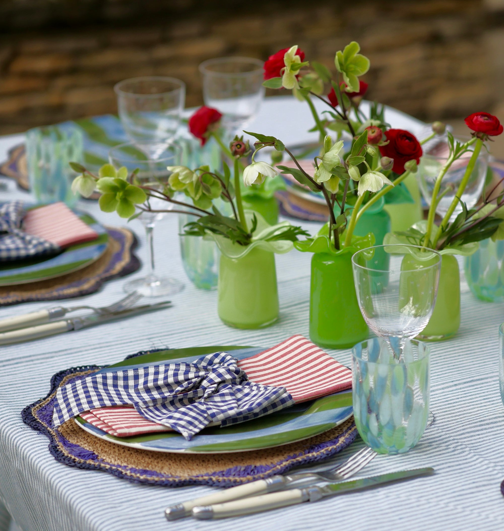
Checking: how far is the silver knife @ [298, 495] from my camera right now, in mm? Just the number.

1006

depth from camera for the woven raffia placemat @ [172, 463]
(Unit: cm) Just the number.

106.2

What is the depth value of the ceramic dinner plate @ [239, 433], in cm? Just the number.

107.9

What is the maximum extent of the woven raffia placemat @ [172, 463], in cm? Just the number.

31.2

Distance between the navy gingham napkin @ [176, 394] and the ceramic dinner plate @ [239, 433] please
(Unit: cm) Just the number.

8.2

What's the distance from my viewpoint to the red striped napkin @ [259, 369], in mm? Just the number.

1191

